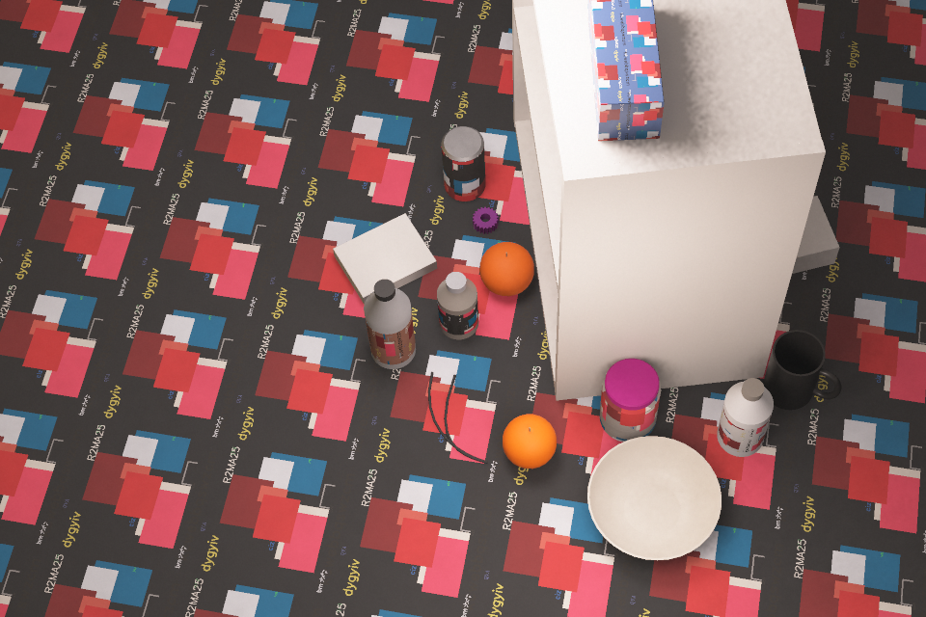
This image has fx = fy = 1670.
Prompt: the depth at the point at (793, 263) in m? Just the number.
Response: 2.21

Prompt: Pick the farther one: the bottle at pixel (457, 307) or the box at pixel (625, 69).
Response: bottle

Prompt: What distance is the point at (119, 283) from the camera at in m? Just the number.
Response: 2.61

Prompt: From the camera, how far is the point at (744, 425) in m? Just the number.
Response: 2.35

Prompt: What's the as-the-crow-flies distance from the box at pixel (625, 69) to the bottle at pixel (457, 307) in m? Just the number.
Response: 0.61

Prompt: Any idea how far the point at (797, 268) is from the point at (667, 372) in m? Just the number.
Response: 0.29

